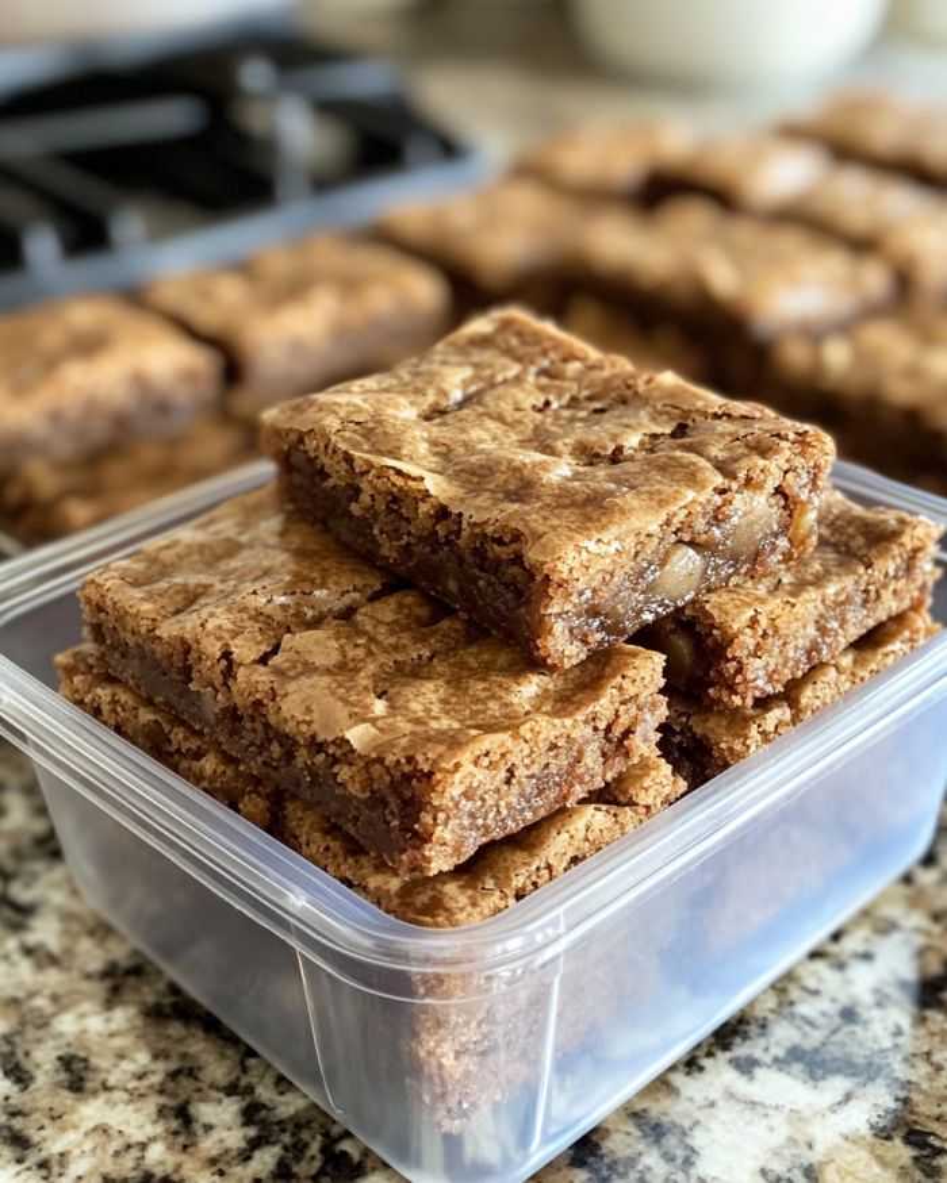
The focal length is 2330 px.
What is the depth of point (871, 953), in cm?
42.7
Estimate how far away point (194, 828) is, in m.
0.37
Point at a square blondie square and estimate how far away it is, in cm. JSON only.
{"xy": [338, 851], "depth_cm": 36.8}
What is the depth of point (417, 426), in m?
0.40
